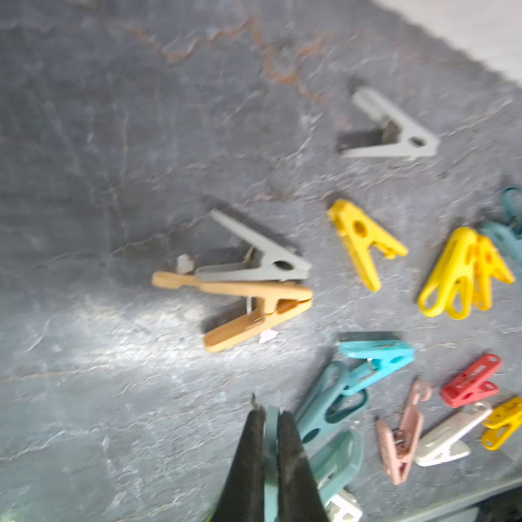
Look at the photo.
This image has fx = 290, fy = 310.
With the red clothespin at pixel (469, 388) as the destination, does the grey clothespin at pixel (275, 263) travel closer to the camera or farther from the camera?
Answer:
farther
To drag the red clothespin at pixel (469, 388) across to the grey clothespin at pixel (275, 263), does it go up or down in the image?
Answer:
up
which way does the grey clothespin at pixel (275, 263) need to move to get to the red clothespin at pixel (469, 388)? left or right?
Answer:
right
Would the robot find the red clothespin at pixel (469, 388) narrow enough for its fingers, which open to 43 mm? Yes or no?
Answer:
yes
